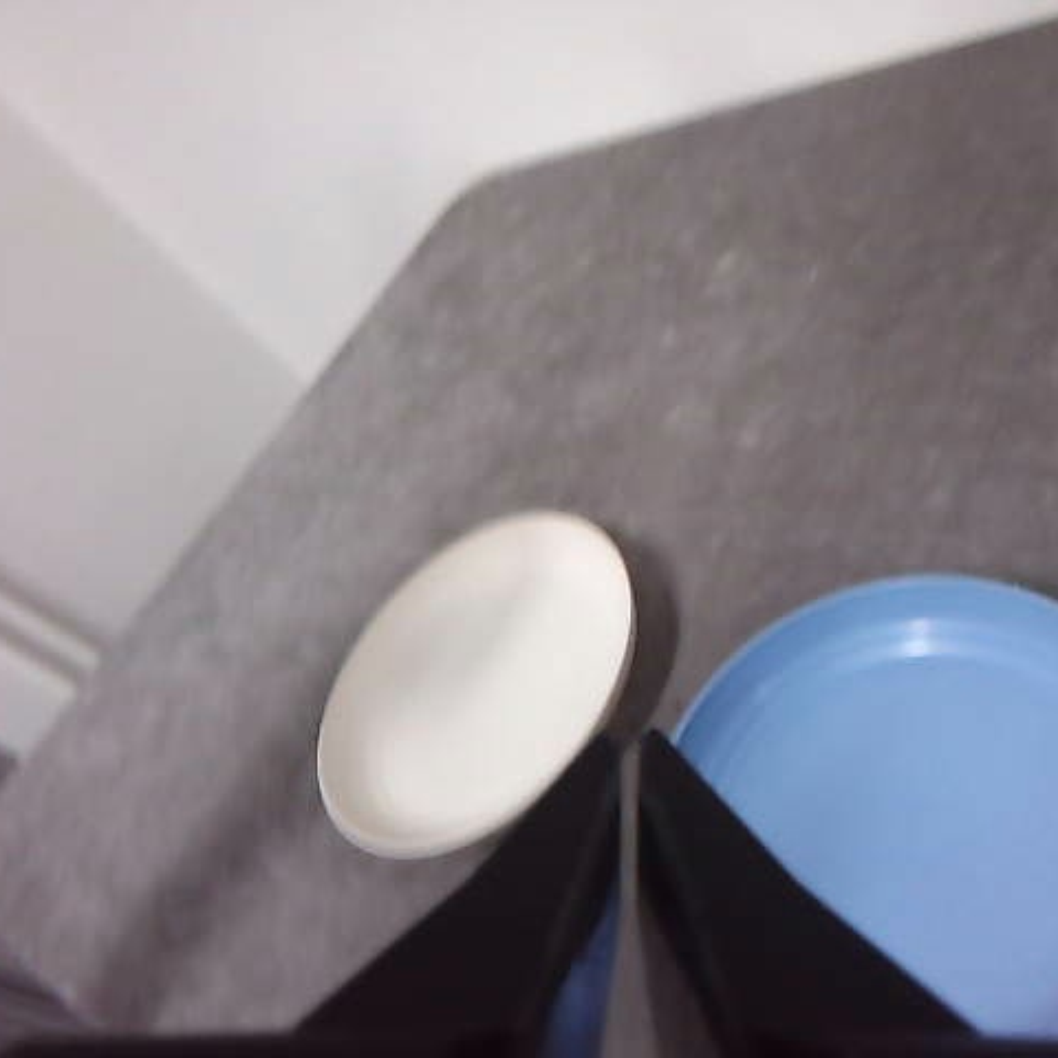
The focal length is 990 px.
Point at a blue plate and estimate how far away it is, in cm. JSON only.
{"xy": [946, 750], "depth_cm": 37.7}
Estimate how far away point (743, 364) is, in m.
0.592
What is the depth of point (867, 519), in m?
0.470
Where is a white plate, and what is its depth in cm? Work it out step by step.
Pixel: (481, 677)
Edge pixels: (344, 832), (606, 537)
Apparent size = sqrt((606 - 344)**2 + (832 - 537)**2) = 395 px
Physical size ~ 19.6 cm
Depth = focal length * physical size / apparent size = 990 * 19.6 / 395 = 49.1 cm
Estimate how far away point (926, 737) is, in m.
0.384
